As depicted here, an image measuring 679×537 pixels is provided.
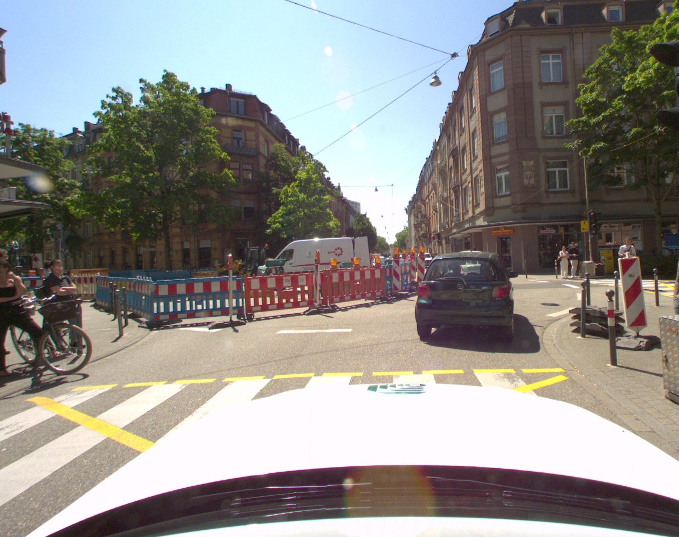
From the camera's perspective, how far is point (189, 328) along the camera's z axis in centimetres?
907

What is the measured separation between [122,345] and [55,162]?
50.9 meters

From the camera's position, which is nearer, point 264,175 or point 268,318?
point 268,318

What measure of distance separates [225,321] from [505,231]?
757 inches

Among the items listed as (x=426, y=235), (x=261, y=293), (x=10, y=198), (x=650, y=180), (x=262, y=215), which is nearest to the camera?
(x=261, y=293)

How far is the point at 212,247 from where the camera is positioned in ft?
123

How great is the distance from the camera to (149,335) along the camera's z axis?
858cm

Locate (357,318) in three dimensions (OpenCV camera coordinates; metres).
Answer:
(0.47, 1.11, 8.29)

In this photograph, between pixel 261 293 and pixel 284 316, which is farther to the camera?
pixel 261 293

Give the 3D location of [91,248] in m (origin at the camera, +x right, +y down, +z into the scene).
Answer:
(-29.90, -2.66, 49.07)

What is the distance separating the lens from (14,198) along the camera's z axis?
16.0m

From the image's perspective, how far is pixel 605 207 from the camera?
20446 millimetres

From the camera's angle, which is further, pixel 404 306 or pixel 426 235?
pixel 426 235

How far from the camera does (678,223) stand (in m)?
19.6

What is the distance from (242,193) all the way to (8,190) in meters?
25.5

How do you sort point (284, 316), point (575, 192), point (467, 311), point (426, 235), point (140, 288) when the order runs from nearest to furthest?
point (467, 311) → point (284, 316) → point (140, 288) → point (575, 192) → point (426, 235)

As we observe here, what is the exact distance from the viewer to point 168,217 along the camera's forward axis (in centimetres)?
3595

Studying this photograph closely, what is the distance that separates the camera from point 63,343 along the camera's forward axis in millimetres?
6479

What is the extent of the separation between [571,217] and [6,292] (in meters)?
24.8

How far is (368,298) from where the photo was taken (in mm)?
11592

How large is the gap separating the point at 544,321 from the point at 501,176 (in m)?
18.3

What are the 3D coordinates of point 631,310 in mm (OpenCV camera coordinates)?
(4527, 659, 4976)

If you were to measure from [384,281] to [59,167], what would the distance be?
46.5 meters
